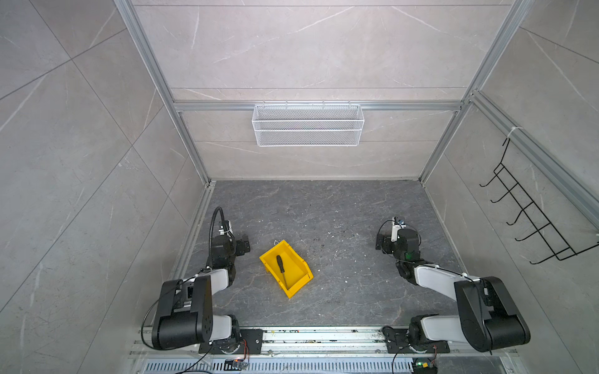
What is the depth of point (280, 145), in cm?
96.7
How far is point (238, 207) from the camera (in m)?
1.116
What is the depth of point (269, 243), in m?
0.987
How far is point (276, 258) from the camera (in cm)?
93.0
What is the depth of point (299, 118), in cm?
100.3
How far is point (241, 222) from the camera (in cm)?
106.2
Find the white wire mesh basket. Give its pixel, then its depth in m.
(278, 127), 0.904 m
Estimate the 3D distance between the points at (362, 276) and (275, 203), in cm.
52.4
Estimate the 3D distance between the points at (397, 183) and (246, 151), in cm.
81.2
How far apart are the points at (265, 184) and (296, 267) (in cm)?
50.4
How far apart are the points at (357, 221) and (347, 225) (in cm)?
5.8
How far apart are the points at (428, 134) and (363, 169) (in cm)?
34.2
